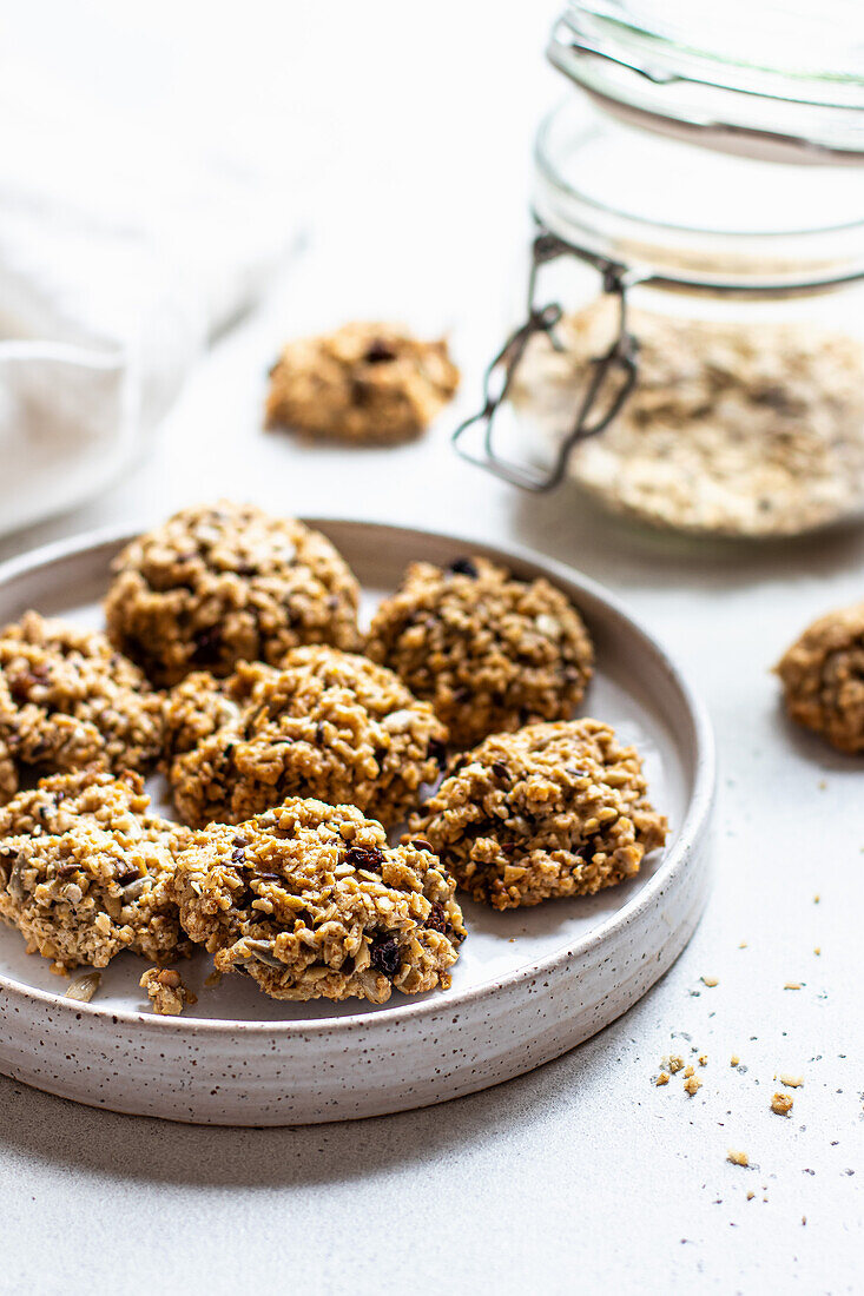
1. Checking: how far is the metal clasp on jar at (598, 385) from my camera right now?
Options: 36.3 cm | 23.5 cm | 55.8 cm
55.8 cm
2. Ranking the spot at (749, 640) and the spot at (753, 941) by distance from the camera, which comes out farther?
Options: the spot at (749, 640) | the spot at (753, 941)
the spot at (749, 640)
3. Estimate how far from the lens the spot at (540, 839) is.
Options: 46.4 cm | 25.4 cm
46.4 cm
